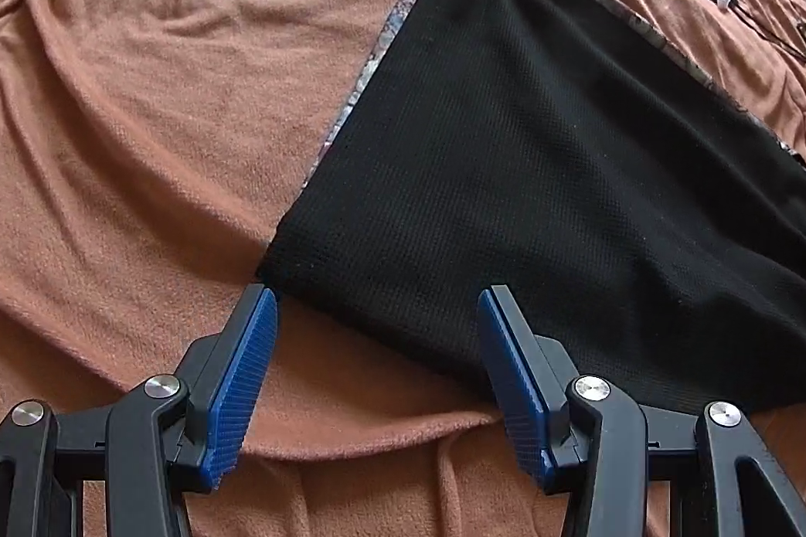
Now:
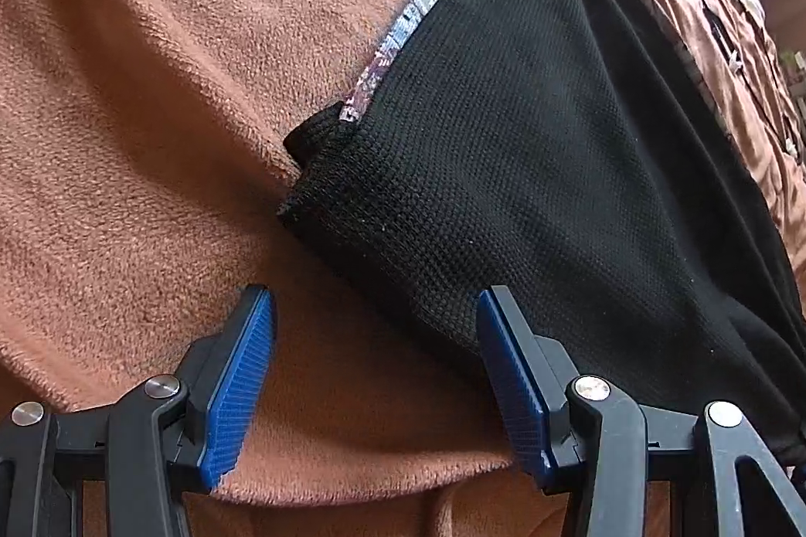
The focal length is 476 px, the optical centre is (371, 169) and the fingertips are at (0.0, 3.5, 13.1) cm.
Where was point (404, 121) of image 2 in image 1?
[340, 185]
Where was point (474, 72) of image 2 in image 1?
[407, 124]
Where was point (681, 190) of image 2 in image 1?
[661, 152]
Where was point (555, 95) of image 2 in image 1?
[486, 118]
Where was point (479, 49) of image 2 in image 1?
[412, 103]
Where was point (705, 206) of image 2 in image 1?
[691, 161]
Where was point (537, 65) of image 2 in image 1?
[468, 97]
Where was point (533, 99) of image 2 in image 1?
[463, 129]
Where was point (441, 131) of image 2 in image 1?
[375, 183]
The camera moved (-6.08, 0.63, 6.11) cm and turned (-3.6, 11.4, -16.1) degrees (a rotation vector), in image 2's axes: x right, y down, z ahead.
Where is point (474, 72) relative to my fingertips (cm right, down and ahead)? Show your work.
Match in image 1: (407, 124)
Lens distortion: small
Without the rotation = (407, 124) rotated by (3.6, -11.4, 16.1) degrees = (329, 92)
Disparity in x = 329 − 474 = -145 px
Pixels from centre = 329 − 371 = -42 px
Depth = (focal length × move right − pixels from centre × move ahead) / disparity = (476 × (-6.08) − (-42) × 6.11) / (-145) = (-2894.08 − (-256.62)) / (-145) = -2637.46 / (-145) = 18.2 cm
Right of the camera ≈ 4.1 cm
Down from the camera ≈ -3.8 cm
Offset = (right, down, depth) − fingertips = (4.1, -3.8, 18.2) − (0.0, 3.5, 13.1) = (4.1, -7.3, 5.1) cm
Is that point where the fingertips would close? no
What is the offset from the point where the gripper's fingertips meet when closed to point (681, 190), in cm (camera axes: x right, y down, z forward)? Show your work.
Match in image 1: (661, 152)
Lens distortion: too large to triangulate
Depth ≈ 24.1 cm
Right of the camera ≈ 18.5 cm
Down from the camera ≈ 1.3 cm
Offset = (right, down, depth) − fingertips = (18.5, 1.3, 24.1) − (0.0, 3.5, 13.1) = (18.5, -2.2, 11.0) cm
Is that point where the fingertips would close? no
